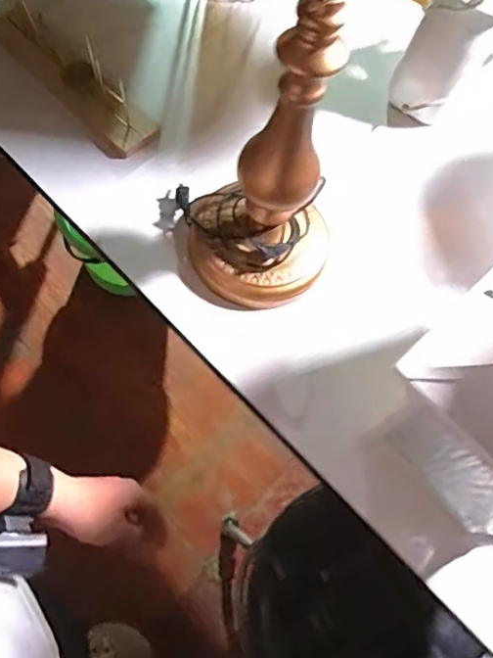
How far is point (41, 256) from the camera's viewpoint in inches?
64.70

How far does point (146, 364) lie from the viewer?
4.757 feet

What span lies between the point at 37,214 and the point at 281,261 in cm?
121.7

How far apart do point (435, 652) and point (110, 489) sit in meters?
0.471

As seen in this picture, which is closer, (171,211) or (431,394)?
(431,394)

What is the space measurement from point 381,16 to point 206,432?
3.383 ft

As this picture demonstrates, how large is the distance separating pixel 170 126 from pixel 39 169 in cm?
21.2

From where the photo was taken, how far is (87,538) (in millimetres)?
589

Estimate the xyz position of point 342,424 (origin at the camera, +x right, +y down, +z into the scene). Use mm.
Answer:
(102, 99, 664)

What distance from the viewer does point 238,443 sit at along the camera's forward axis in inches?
58.63

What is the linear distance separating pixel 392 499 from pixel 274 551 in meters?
0.271

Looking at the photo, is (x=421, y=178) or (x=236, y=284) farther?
(x=421, y=178)

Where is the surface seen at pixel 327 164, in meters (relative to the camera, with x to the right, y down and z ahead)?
(0.113, -0.233, 0.784)

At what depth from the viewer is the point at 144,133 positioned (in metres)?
0.786

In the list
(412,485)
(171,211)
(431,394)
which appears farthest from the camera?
(171,211)

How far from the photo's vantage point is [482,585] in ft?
2.096

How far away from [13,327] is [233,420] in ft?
2.208

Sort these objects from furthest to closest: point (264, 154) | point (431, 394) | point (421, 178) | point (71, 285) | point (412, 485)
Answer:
point (71, 285) → point (421, 178) → point (412, 485) → point (264, 154) → point (431, 394)

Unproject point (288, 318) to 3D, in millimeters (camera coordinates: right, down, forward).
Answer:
(48, -17, 700)

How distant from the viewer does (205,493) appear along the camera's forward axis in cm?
145.4

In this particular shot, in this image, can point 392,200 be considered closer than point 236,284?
No

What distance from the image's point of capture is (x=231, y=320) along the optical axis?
2.327ft

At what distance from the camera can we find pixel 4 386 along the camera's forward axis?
58.48 inches
